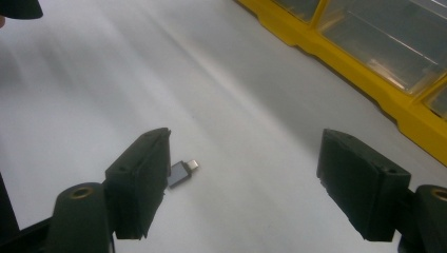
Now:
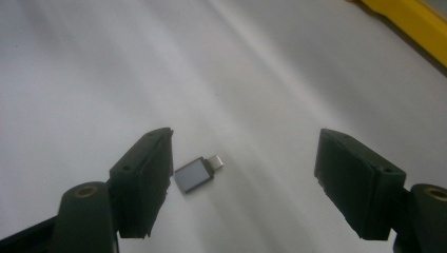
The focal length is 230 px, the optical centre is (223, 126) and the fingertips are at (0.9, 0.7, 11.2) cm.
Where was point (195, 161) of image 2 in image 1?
[177, 164]
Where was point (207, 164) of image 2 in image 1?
[186, 165]
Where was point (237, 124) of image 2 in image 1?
[209, 137]
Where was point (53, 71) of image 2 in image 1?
[65, 103]
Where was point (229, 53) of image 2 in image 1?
[201, 86]
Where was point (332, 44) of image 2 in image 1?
[280, 78]
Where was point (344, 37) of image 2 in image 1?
[288, 72]
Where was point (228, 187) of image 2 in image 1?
[204, 184]
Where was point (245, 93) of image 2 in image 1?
[215, 115]
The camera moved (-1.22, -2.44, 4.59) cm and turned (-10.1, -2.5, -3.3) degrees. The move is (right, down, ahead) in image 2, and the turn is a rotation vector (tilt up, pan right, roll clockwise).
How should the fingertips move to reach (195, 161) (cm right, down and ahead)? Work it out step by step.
Same point in image 1: (177, 164)
Lens distortion: small
With the camera's turn undone = (177, 164) rotated by (10.1, 2.5, 3.3) degrees = (187, 121)
Parallax in y = 121 - 161 = -40 px
Pixels from centre = 121 - 126 = -5 px
Depth = (focal length × move down - pixels from centre × move ahead) / parallax = (230 × (-2.44) - (-5) × 4.59) / (-40) = (-561.2 - (-22.95)) / (-40) = -538.25 / (-40) = 13.5 cm
Right of the camera = (x - centre x) × depth / focal length = (195 - 223) × 13.5 / 230 = -1.6 cm
Down from the camera = (y - centre y) × depth / focal length = (161 - 126) × 13.5 / 230 = 2.1 cm
From the fingertips = (right, down, depth) - fingertips = (-1.6, 2.1, 13.5) - (0.9, 0.7, 11.2) = (-2.5, 1.4, 2.3) cm
If I closed now, would that point be between the fingertips? no
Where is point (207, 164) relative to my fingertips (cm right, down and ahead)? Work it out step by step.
Same point in image 1: (186, 165)
Lens distortion: small
With the camera's turn undone = (186, 165) rotated by (10.1, 2.5, 3.3) degrees = (196, 122)
Parallax in y = 122 - 164 = -42 px
Pixels from centre = 122 - 126 = -4 px
Depth = (focal length × move down - pixels from centre × move ahead) / parallax = (230 × (-2.44) - (-4) × 4.59) / (-42) = (-561.2 - (-18.36)) / (-42) = -542.84 / (-42) = 12.9 cm
Right of the camera = (x - centre x) × depth / focal length = (207 - 223) × 12.9 / 230 = -0.9 cm
Down from the camera = (y - centre y) × depth / focal length = (164 - 126) × 12.9 / 230 = 2.1 cm
From the fingertips = (right, down, depth) - fingertips = (-0.9, 2.1, 12.9) - (0.9, 0.7, 11.2) = (-1.8, 1.4, 1.7) cm
If I closed now, would that point be between the fingertips? no
